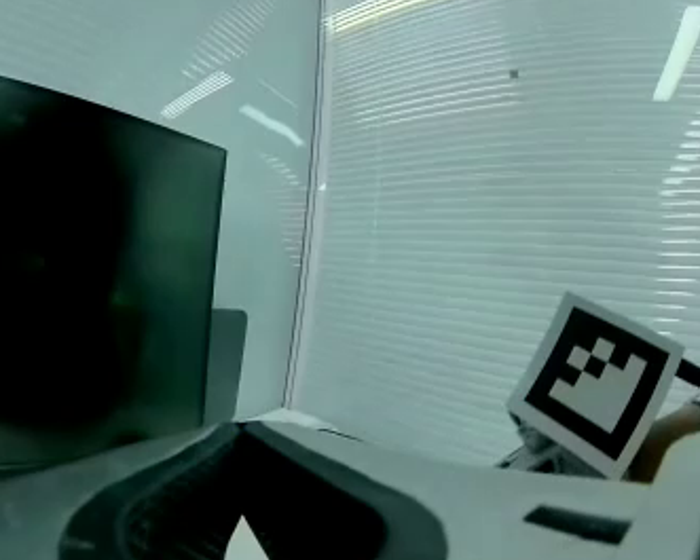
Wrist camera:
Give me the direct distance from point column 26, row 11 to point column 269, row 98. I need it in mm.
About 532 mm
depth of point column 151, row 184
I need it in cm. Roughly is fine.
About 26 cm
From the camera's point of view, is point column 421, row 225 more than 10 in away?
Yes
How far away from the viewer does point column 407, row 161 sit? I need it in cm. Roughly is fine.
About 74 cm
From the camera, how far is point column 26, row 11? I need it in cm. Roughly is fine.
About 20 cm
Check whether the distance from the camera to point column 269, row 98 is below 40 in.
Yes
